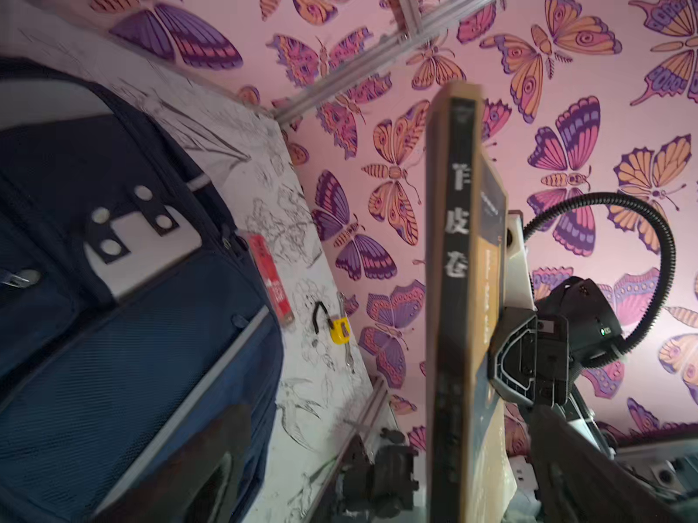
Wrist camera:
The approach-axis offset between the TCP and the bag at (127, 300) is 16 centimeters.
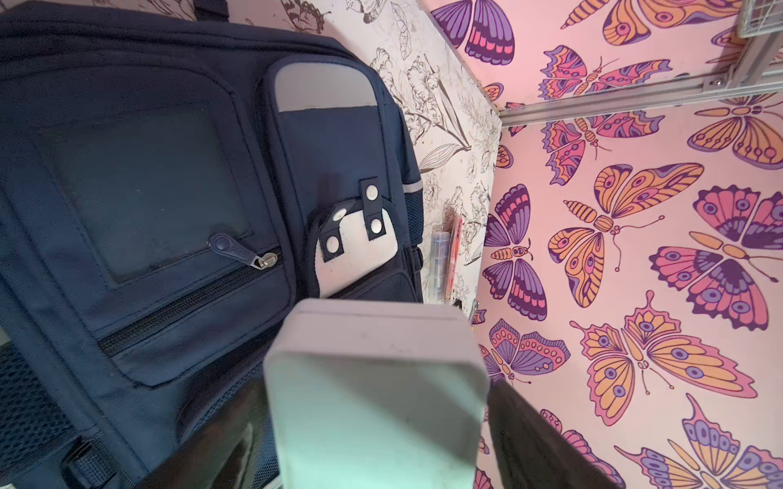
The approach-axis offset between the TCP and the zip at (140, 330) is 6 centimeters.
